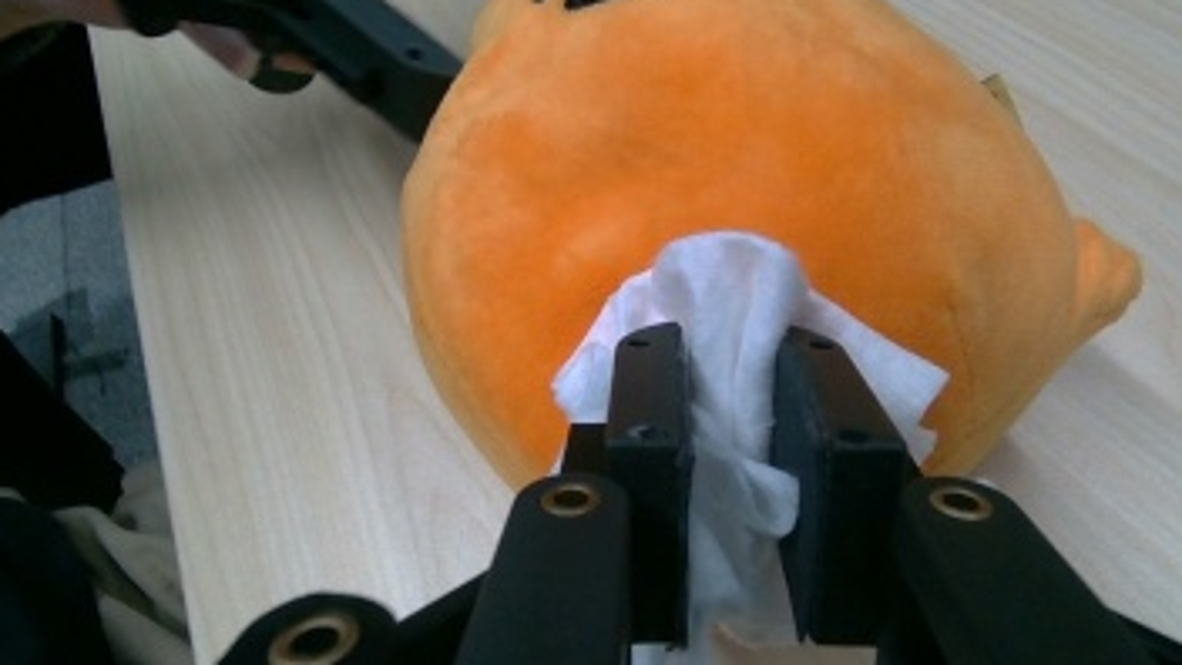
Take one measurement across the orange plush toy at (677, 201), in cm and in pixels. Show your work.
Physical size ≈ 11.9 cm
Endpoints: (407, 208), (1058, 192)
Apparent size = √((1058 - 407)² + (208 - 192)²) = 651 px
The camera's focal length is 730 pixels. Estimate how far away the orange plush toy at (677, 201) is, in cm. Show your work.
Depth = focal length · physical size / apparent size = 730 · 11.9 / 651 = 13.3 cm
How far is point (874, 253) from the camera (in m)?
0.11
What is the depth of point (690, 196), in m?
0.12
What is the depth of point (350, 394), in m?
0.21
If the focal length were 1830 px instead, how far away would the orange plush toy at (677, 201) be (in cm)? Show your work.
Depth = focal length · physical size / apparent size = 1830 · 11.9 / 651 = 33.5 cm
